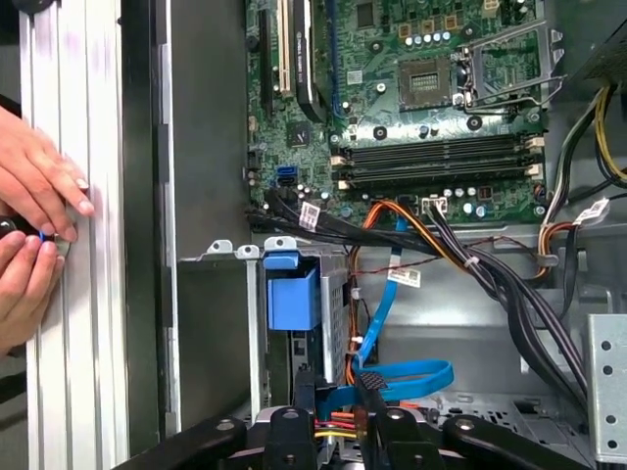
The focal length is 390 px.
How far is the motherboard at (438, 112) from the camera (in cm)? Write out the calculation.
True span: about 24.8 cm
Edge pixels: (248, 112), (544, 112)
Apparent span = 544 - 248 = 296 px
Depth = focal length * true span / apparent span = 390 * 24.8 / 296 = 32.7 cm
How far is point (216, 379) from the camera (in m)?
0.274
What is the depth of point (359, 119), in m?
0.335
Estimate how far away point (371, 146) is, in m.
0.328
